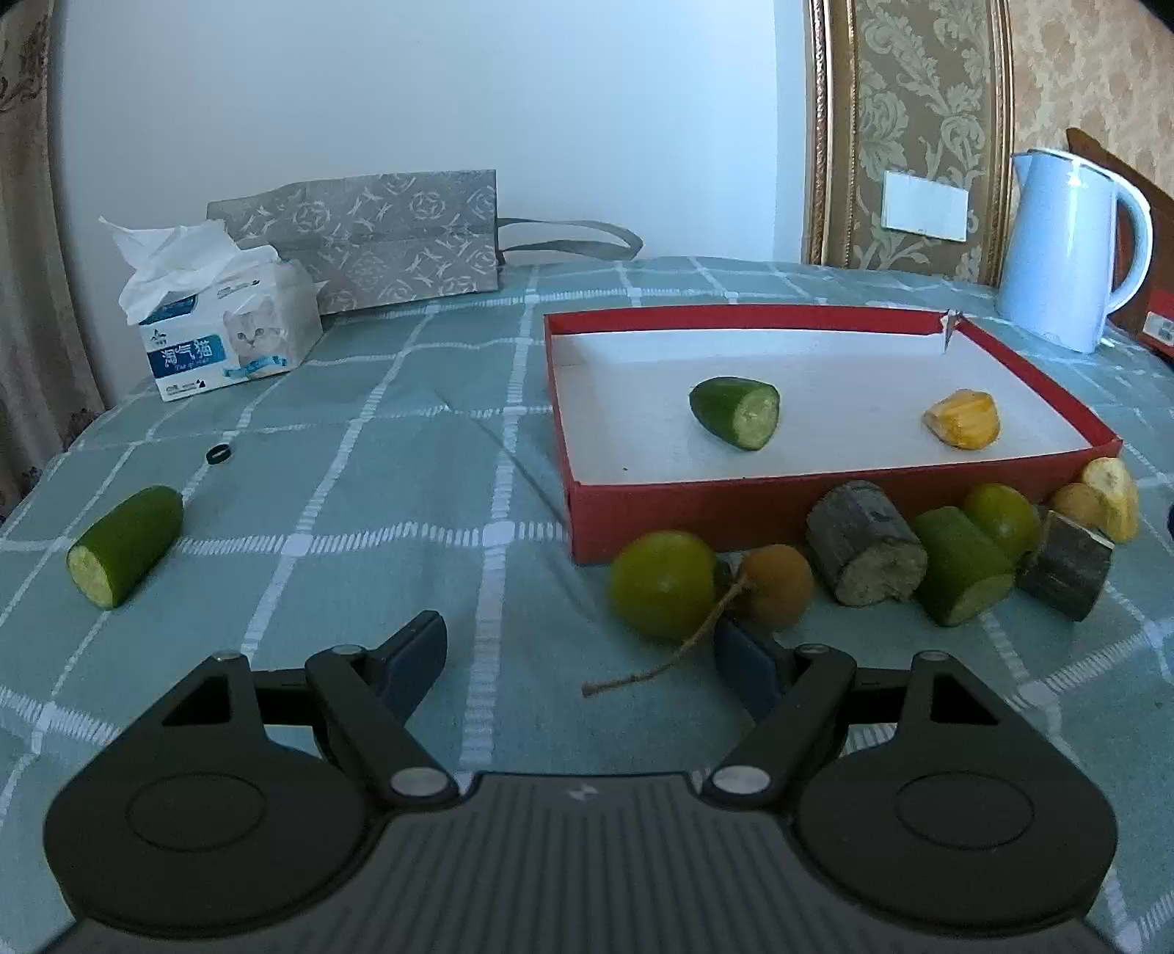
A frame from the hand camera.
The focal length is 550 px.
Would the claim 'the small yellow fruit at (963,419) sits to the left of the round green fruit at (662,591) from the camera's view' be accurate? Answer in JSON.
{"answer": "no"}

Would the round green fruit at (662,591) need a longer hook than the small yellow fruit at (963,419) to pull it in to the camera? Answer in JSON.
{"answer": "no"}

Cutting a strip off one side of this photo to lose the small yellow fruit at (963,419) but keep the round green fruit at (662,591), which side should I cut, right or left? Answer in JSON.
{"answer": "right"}

A caption banner slides in from one edge of the photo. From which edge, bottom or top, must it come to cover the small yellow fruit at (963,419) before the round green fruit at (662,591)? Answer in JSON.
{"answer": "top"}

Suppose we store range-from-camera for the small yellow fruit at (963,419) and the round green fruit at (662,591). Which gets the minimum of the two ranges, the round green fruit at (662,591) or the small yellow fruit at (963,419)? Answer in JSON.
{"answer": "the round green fruit"}

